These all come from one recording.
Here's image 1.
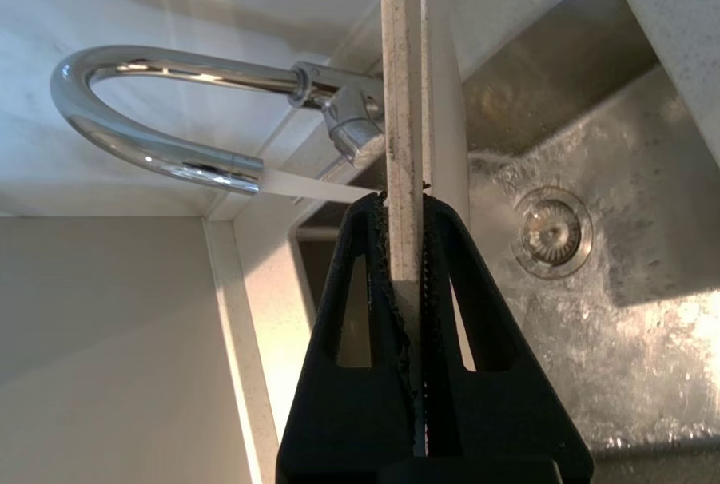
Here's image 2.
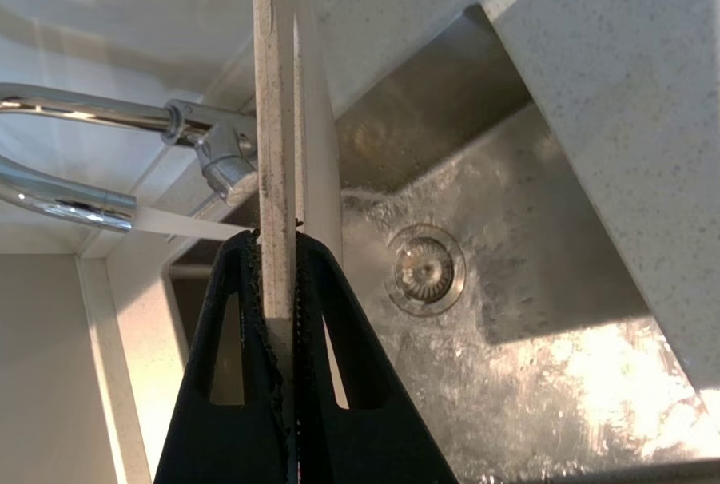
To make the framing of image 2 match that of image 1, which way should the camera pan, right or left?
left
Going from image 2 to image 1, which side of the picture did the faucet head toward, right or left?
right
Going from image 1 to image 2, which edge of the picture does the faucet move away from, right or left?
right
